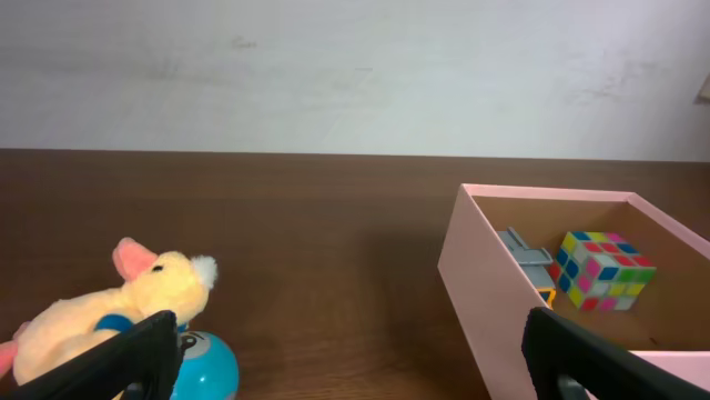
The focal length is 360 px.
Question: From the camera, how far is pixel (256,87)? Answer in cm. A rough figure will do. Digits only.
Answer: 56

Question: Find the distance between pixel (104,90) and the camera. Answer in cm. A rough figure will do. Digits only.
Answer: 53

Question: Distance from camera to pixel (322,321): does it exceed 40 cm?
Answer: no

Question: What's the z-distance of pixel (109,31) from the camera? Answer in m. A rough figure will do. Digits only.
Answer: 0.49

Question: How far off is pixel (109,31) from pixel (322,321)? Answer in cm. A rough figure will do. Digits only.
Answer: 49

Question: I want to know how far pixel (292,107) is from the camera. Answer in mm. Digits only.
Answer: 586

